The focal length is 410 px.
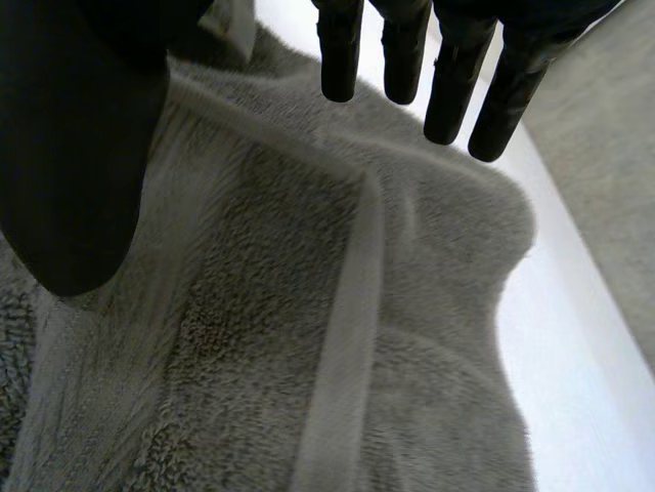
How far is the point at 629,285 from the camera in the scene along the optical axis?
54.3 centimetres

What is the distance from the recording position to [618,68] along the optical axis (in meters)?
0.65

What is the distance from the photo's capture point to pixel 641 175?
1.881 feet

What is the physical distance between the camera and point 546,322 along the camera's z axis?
1.256 ft

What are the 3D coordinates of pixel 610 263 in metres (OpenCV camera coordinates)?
(0.409, 0.031, 0.571)

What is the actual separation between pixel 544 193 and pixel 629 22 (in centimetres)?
33.4

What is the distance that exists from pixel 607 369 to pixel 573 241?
0.21m

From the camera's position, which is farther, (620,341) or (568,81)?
(568,81)

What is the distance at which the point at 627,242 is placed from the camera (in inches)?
22.11

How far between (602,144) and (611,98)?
3.10 inches

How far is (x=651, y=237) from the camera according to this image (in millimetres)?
540

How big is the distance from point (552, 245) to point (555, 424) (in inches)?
10.55

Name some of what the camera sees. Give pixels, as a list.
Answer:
- towel [257, 339]
- pale hem band [348, 328]

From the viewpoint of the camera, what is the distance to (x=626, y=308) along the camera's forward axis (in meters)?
0.54

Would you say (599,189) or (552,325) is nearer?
(552,325)

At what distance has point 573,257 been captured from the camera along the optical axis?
53.6 cm

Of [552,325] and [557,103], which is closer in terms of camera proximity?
[552,325]

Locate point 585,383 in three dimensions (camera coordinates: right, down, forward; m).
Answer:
(0.242, 0.130, 0.369)
